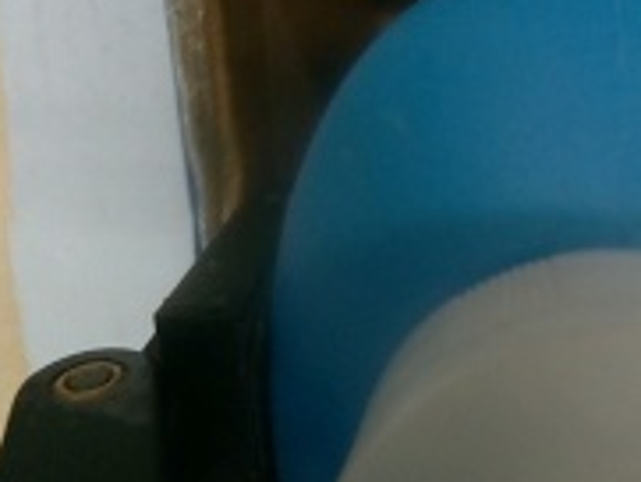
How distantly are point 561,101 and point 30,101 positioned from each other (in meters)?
0.281

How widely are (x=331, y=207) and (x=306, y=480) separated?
32mm

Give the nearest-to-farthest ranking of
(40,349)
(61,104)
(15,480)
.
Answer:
(15,480) < (61,104) < (40,349)

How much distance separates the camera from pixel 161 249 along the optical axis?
0.331 metres

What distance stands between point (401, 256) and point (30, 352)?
311 mm

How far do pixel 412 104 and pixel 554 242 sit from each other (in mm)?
23

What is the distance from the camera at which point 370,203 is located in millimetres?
86

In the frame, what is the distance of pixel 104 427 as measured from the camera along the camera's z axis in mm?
80

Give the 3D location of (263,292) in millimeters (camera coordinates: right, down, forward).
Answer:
(-7, 6, 99)

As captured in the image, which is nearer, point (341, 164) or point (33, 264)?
point (341, 164)

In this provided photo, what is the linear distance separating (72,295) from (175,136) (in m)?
0.085

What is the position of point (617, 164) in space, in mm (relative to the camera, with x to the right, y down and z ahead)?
(32, -8, 78)

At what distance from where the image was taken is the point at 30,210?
338 mm

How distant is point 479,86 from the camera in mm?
83

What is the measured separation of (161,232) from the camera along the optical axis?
328 mm

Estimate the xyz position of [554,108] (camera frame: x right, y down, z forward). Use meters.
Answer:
(0.025, -0.014, 0.080)

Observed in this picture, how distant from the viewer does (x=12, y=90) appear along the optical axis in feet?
1.054

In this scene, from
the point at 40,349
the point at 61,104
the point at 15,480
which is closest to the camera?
the point at 15,480

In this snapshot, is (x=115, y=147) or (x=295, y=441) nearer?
(x=295, y=441)

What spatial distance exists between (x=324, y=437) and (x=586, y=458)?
0.042 metres

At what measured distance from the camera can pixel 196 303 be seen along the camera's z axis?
3.72 inches

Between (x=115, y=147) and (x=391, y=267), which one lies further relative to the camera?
(x=115, y=147)

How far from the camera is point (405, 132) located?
86 mm
